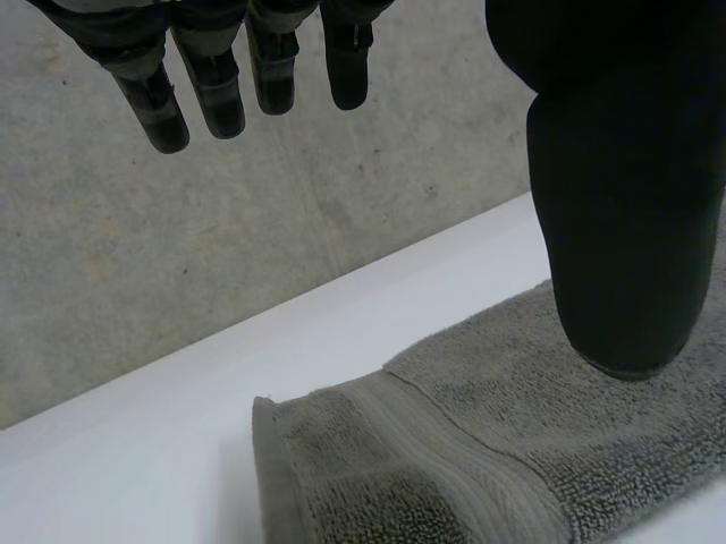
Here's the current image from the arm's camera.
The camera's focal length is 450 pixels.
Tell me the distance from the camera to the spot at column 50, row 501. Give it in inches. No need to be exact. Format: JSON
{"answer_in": 13}
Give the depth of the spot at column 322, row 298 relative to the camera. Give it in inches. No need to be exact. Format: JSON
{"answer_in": 25}
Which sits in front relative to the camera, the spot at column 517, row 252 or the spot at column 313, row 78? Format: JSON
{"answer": "spot at column 517, row 252"}
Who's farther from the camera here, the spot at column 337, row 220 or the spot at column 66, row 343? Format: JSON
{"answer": "spot at column 337, row 220"}
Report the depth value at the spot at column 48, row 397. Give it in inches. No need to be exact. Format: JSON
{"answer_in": 23}
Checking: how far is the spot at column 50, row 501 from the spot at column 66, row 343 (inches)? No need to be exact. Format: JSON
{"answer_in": 12}
